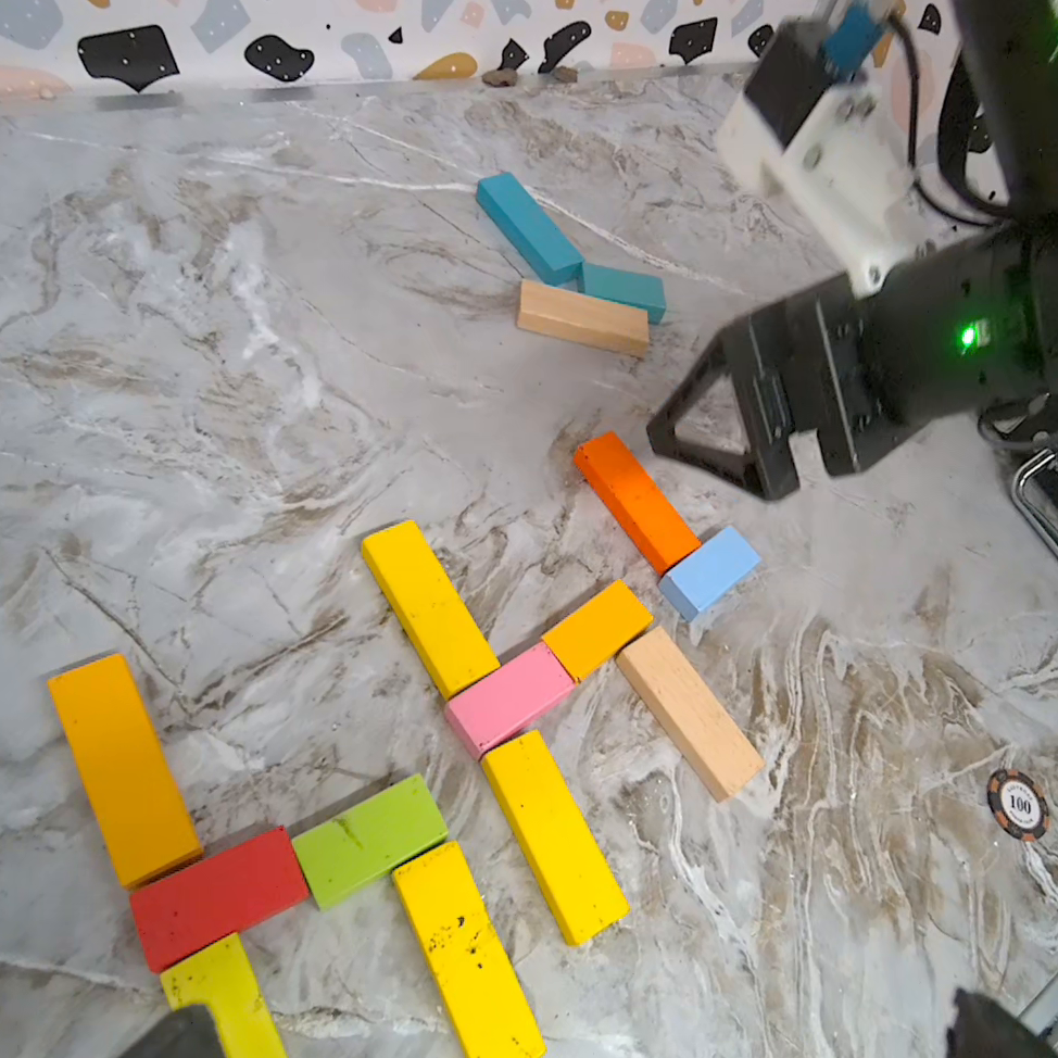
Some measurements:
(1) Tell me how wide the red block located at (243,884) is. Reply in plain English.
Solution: That'd be about 30 millimeters.
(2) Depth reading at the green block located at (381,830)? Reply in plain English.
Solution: The green block located at (381,830) sits about 317 millimeters away.
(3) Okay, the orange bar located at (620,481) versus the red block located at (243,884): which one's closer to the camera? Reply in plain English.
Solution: The red block, I think.
